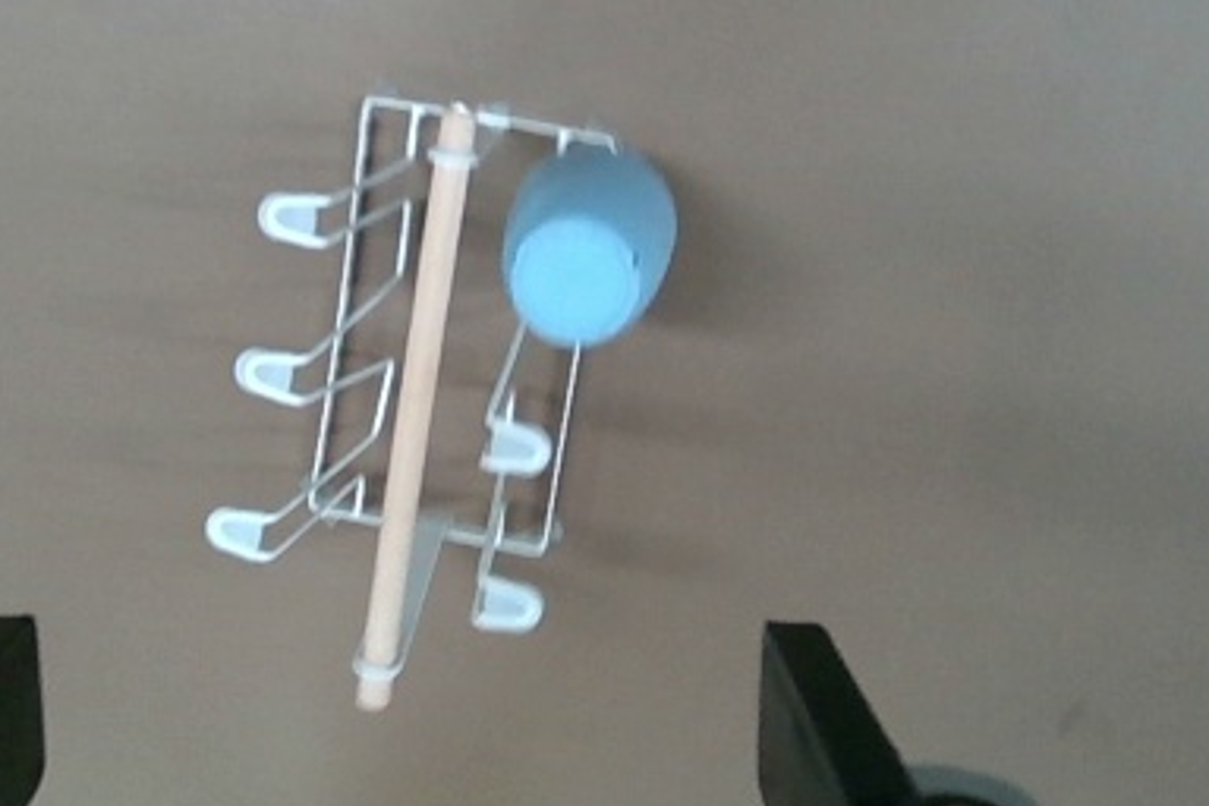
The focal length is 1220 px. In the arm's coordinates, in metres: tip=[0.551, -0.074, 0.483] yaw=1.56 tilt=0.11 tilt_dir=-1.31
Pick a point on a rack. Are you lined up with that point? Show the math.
Rack: pixel (404, 410)
Going straight down, the gripper lands at: (536, 294)
Error right in the picture ≈ -0.053 m
Error up in the picture ≈ -0.045 m
Picture right, in the arm's axes = (cos(yaw), sin(yaw)) = (cos(1.56), sin(1.56)) = (0.011, 1.000)
Picture up, in the arm's axes = (-sin(yaw), cos(yaw)) = (-1.000, 0.011)
Move = error right · picture right + error up · picture up = -0.053 · (0.011, 1.000) + (-0.045) · (-1.000, 0.011) = (0.044, -0.053) m
Target = tip + move = (0.551, -0.074) + (0.044, -0.053) = (0.595, -0.127) m
Distance to move = √(0.044² + (-0.053)²) = 0.069 m
Lined up (within 0.02 m)? 0.069 ≥ 0.02, so no
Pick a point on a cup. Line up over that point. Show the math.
Cup: pixel (584, 247)
Going straight down, the gripper lands at: (536, 294)
Error right in the picture ≈ 0.019 m
Error up in the picture ≈ 0.019 m
Picture right, in the arm's axes = (cos(yaw), sin(yaw)) = (cos(1.56), sin(1.56)) = (0.011, 1.000)
Picture up, in the arm's axes = (-sin(yaw), cos(yaw)) = (-1.000, 0.011)
Move = error right · picture right + error up · picture up = 0.019 · (0.011, 1.000) + 0.019 · (-1.000, 0.011) = (-0.019, 0.019) m
Target = tip + move = (0.551, -0.074) + (-0.019, 0.019) = (0.532, -0.055) m
Distance to move = √((-0.019)² + 0.019²) = 0.027 m
Lined up before the move (within 0.02 m)? 0.027 ≥ 0.02, so no
